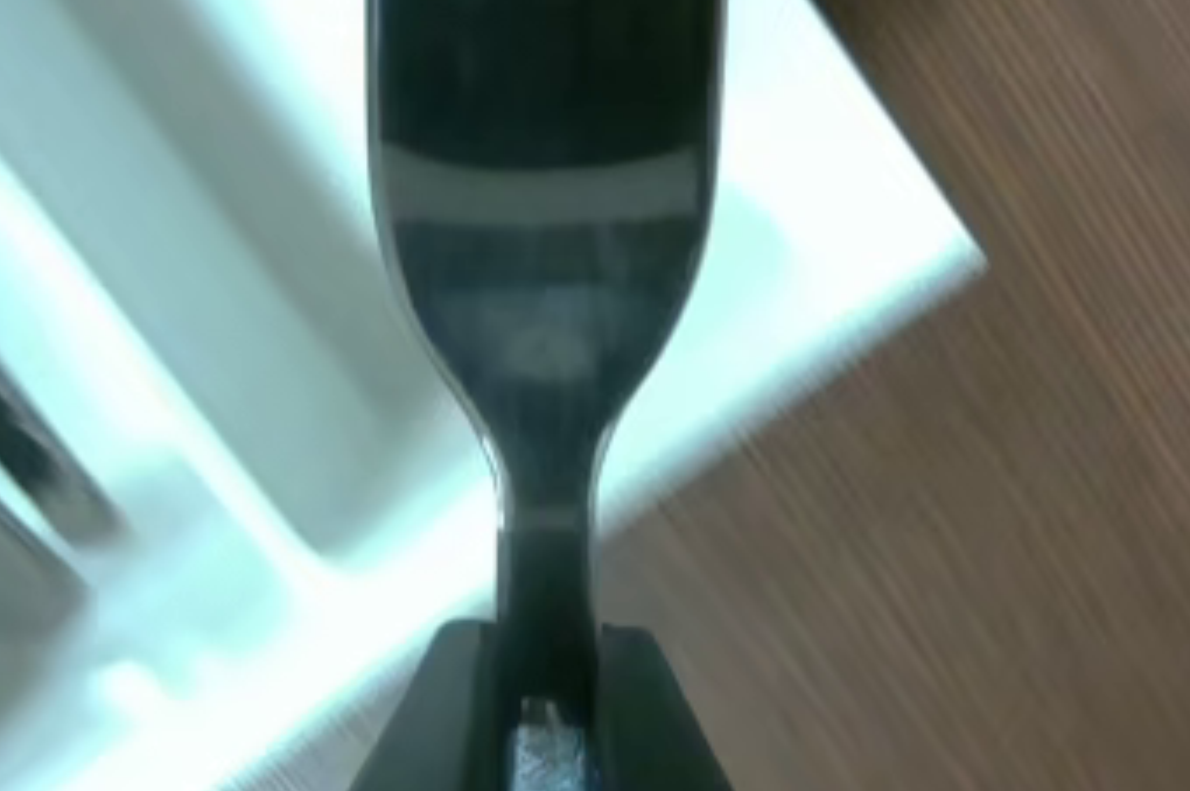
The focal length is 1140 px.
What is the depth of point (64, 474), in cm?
22.7
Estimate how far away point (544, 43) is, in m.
0.086
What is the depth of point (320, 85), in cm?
22.1
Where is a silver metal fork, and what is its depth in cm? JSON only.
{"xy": [540, 57], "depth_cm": 8.6}
